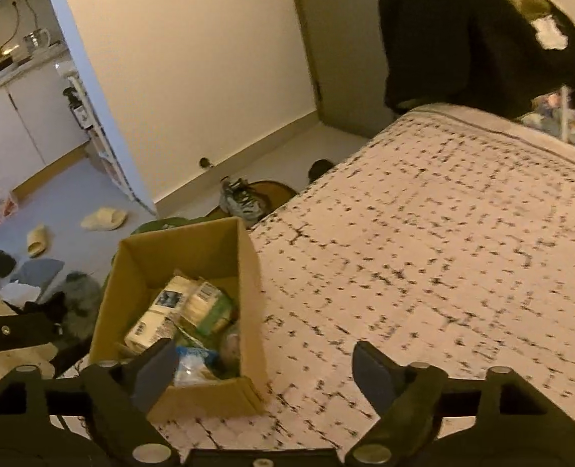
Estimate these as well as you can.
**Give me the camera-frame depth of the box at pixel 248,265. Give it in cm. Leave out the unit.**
38

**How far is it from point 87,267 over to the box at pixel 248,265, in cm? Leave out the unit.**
114

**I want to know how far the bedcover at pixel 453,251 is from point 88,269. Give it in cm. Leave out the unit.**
126

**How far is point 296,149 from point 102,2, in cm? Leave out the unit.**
100

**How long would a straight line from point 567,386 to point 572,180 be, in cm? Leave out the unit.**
36

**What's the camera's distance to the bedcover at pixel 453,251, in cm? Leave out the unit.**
43

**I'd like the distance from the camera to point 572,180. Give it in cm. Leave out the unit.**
46

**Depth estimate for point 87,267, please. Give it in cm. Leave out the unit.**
127

